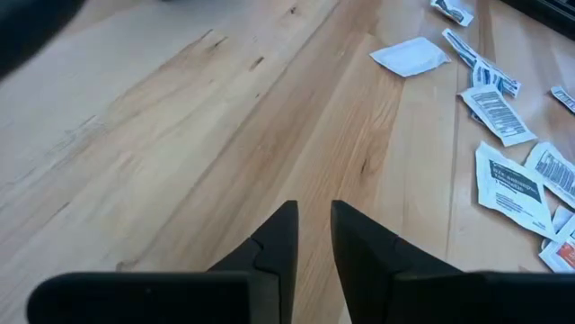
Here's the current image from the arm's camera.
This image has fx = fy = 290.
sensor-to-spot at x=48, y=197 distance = 0.106 meters
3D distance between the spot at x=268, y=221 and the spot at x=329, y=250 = 0.054 meters
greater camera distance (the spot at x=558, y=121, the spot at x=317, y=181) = The spot at x=558, y=121
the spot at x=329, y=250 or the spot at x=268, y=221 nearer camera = The spot at x=268, y=221
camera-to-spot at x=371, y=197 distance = 0.153 meters
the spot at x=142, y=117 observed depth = 0.137 meters
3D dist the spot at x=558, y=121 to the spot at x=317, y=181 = 0.272 meters
